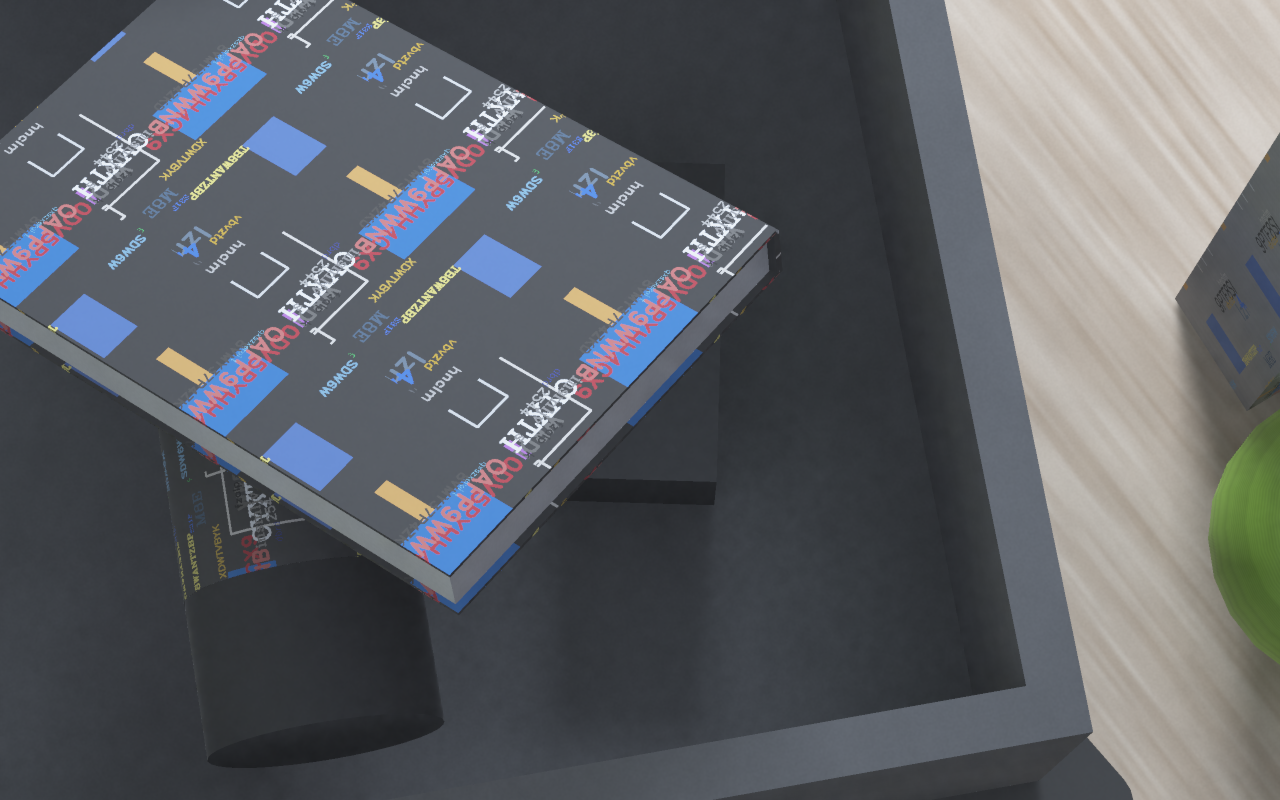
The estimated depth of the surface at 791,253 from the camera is 997 millimeters.
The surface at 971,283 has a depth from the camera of 875 millimeters.
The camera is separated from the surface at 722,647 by 975 millimeters.
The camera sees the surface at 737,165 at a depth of 1002 millimeters.
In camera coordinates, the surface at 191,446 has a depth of 840 millimeters.
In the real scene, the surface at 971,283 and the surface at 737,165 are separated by 143 millimeters, point to point.
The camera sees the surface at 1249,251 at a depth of 905 millimeters.
